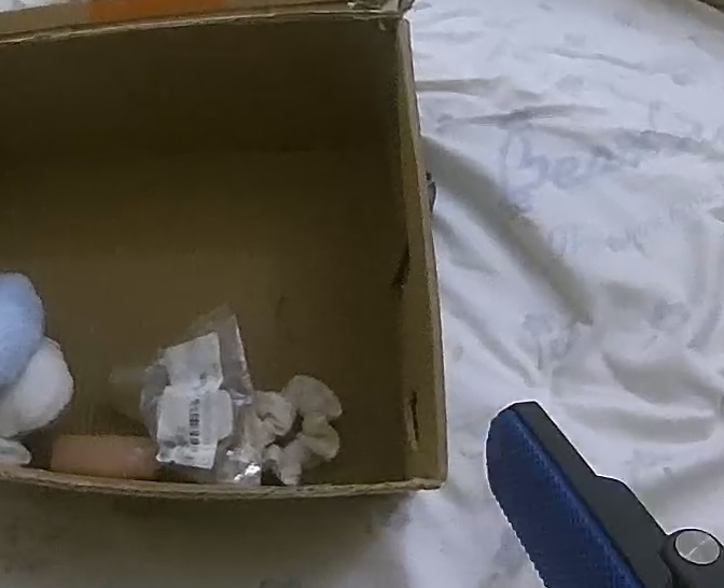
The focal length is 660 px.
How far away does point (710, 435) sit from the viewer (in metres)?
0.288

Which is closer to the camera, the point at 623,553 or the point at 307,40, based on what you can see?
the point at 623,553

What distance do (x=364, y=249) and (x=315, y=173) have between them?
0.050m

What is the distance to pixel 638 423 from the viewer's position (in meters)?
0.298

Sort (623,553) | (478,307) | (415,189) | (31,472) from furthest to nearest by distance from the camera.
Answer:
(478,307)
(415,189)
(31,472)
(623,553)

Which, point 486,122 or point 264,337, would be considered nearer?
point 264,337

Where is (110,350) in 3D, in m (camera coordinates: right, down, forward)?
(-0.122, 0.030, 0.309)

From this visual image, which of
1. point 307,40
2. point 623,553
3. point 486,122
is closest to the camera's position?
point 623,553

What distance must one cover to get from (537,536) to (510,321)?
254mm

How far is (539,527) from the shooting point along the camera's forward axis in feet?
0.317

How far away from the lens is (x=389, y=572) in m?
0.263

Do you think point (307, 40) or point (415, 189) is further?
point (307, 40)

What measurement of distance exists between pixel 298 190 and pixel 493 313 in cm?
12.2

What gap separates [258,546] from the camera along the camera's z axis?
0.269 meters

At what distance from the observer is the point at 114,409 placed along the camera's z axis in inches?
11.70

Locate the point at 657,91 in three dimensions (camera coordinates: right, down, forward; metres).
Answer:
(0.233, -0.145, 0.457)

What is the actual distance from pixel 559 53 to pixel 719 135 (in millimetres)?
144

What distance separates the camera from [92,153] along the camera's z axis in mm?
340

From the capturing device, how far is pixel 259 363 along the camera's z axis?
310mm

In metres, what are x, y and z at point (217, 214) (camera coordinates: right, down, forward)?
(-0.075, -0.041, 0.337)

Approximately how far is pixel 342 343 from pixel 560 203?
162mm

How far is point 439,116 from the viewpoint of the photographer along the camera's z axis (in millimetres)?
436

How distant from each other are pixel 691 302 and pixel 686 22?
347mm
